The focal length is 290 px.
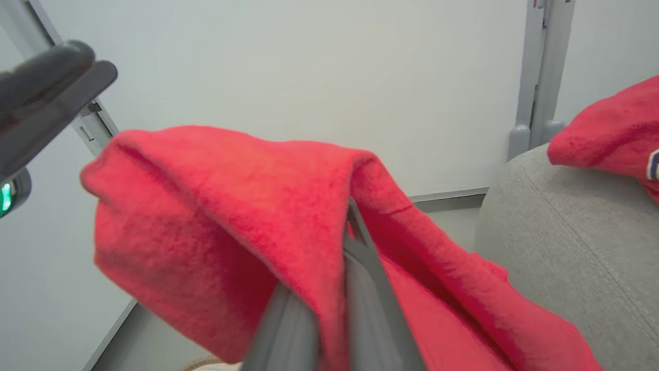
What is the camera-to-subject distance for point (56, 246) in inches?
20.44

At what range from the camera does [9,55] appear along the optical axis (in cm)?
46.4

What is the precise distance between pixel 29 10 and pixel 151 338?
760 mm

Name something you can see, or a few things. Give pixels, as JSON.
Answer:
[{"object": "cloth", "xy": [212, 203]}]

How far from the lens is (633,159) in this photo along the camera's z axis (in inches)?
9.02

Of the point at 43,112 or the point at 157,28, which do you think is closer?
the point at 43,112

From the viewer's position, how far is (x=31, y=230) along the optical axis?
48.1 cm

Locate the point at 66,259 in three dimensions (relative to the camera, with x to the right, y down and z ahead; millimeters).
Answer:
(-524, 147, 534)

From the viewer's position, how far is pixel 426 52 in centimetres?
55.0

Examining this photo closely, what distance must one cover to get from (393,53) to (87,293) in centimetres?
80.0

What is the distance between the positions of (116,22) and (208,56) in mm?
199

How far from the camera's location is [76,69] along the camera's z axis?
95 mm

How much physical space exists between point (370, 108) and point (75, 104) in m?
0.573

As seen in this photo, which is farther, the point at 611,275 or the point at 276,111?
the point at 276,111

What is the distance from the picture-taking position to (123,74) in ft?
2.027

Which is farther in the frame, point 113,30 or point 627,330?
point 113,30

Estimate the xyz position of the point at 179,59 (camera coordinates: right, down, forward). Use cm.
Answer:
(-32.5, -27.2, 59.2)

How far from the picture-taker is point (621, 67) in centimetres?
52.7
